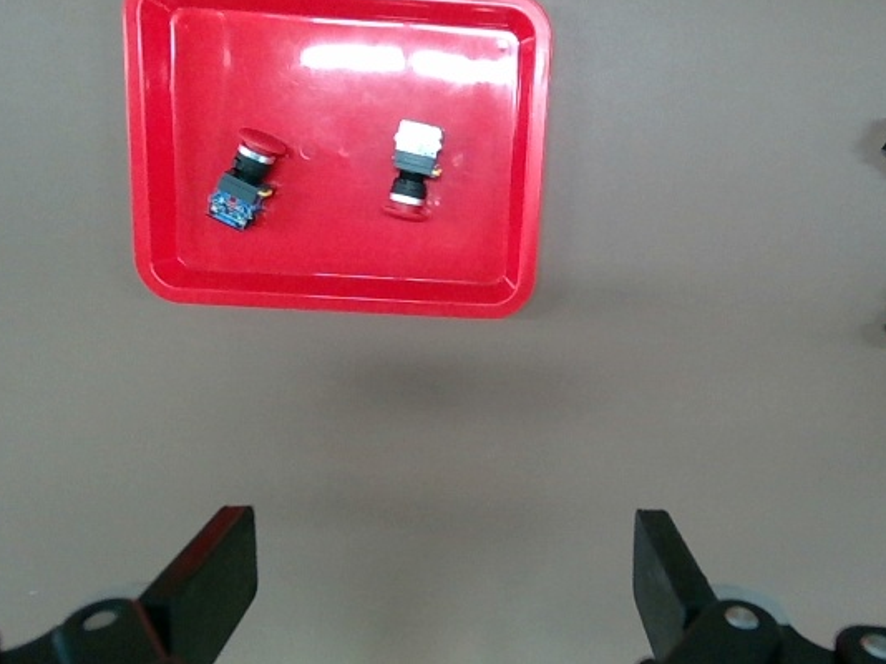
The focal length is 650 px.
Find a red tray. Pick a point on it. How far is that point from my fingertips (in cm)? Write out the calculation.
Where the fingertips would meet: pixel (447, 522), depth ≈ 16.4 cm
Red tray: pixel (307, 60), depth ≈ 52.9 cm
Forward = object depth − fingertip depth = 52.9 − 16.4 = 36.5 cm
Right of the fingertips ≈ -13.8 cm
Down from the fingertips ≈ -24.3 cm
Straight-line distance = √(forward² + right² + down²) = √(36.5² + (-13.8)² + (-24.3)²) = 46.0 cm
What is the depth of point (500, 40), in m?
0.529
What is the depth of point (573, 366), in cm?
58.8
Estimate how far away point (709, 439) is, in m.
0.606
